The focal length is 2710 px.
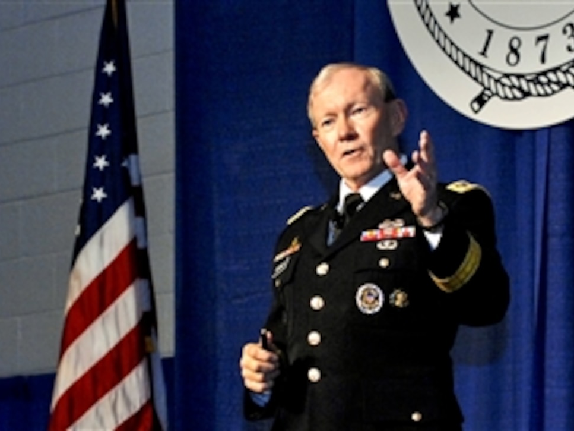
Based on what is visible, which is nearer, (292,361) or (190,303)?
(292,361)

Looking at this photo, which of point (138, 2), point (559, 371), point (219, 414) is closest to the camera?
point (559, 371)

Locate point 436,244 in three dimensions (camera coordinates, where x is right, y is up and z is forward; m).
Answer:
(0.23, -0.04, 4.22)

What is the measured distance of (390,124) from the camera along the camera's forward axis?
4746 mm

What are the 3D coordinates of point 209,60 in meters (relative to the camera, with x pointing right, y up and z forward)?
(-0.20, 0.40, 6.92)

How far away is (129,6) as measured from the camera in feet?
25.9

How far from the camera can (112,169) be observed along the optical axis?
6.90 meters

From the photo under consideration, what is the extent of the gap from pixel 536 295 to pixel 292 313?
1154 millimetres

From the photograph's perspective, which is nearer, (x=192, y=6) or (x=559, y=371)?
(x=559, y=371)

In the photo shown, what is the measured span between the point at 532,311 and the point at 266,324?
979 mm

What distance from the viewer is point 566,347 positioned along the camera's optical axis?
5583 millimetres

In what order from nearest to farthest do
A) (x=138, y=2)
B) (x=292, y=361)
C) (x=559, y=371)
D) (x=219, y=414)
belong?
(x=292, y=361) < (x=559, y=371) < (x=219, y=414) < (x=138, y=2)

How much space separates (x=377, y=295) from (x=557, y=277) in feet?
4.20

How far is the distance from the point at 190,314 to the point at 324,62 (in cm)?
71

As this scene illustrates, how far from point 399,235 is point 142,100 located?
330 cm

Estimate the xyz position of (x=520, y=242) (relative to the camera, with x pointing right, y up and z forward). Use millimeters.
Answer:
(503, -59, 5825)

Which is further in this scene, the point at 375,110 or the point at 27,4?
the point at 27,4

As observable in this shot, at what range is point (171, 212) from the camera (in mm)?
7500

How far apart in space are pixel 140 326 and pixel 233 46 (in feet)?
2.50

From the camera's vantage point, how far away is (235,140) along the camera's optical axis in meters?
6.80

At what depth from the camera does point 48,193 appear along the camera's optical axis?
8.07 meters

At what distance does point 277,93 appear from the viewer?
674cm

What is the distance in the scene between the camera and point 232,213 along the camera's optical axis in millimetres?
6750
